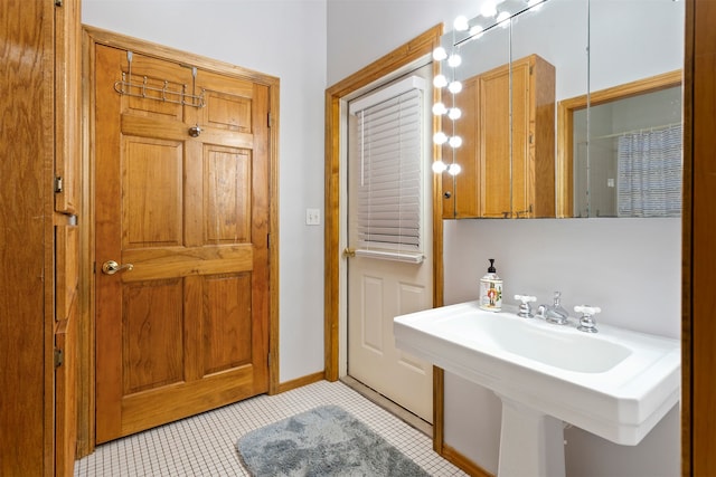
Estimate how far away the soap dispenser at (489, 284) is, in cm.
143.0
